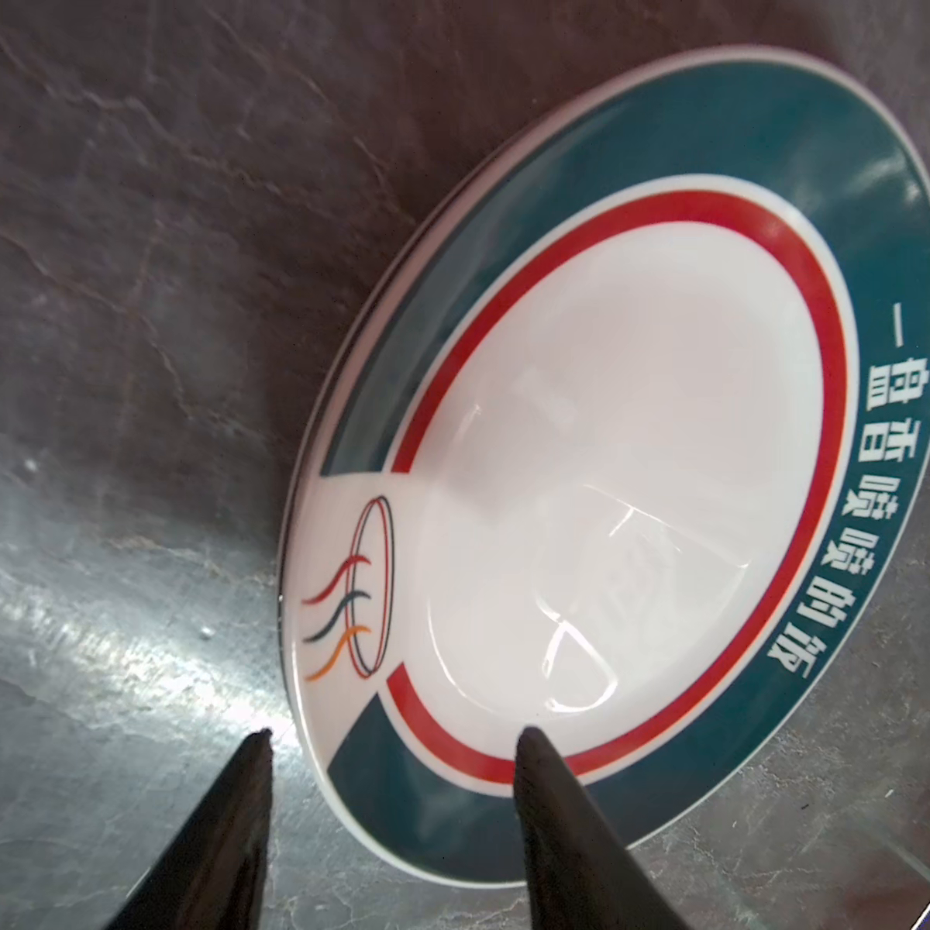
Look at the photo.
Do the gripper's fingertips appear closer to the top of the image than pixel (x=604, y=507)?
no
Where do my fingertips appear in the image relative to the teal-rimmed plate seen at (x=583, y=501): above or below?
below
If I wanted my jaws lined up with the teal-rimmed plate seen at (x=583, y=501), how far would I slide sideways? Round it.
5cm to the right
